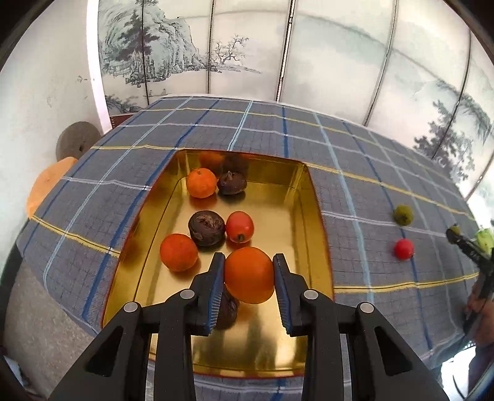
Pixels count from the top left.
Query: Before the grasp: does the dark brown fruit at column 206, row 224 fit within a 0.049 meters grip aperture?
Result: yep
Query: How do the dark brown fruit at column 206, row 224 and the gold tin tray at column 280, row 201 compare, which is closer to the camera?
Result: the dark brown fruit
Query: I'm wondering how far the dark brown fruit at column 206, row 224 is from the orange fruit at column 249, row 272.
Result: ~9.6 centimeters
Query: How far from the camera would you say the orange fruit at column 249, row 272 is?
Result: ~10.5 centimeters
